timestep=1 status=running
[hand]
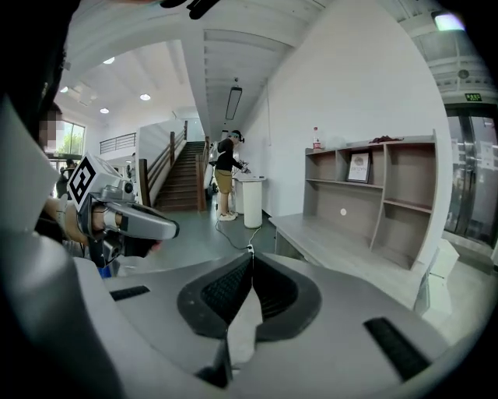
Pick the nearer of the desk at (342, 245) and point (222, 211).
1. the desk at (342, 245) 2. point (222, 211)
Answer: 1
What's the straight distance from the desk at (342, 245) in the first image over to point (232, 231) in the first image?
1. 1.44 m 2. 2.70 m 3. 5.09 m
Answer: 1
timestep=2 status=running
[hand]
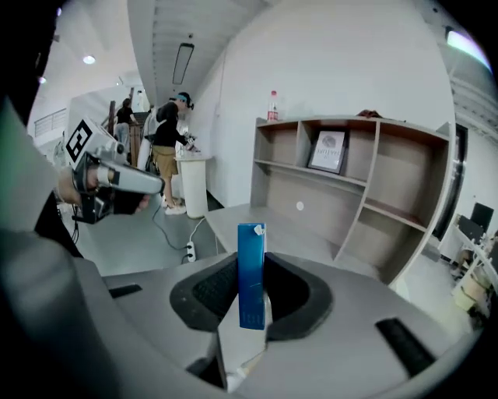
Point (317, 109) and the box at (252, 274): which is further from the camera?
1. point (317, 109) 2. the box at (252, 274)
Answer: 1
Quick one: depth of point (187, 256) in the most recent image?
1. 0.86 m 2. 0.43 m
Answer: 1
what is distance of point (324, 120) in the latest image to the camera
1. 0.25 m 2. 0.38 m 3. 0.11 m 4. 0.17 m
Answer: 2
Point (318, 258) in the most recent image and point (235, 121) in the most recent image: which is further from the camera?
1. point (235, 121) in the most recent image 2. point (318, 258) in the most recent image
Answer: 1
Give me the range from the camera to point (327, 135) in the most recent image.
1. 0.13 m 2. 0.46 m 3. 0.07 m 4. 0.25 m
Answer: 2
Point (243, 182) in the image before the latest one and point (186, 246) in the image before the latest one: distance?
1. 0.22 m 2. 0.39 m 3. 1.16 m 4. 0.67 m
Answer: 3
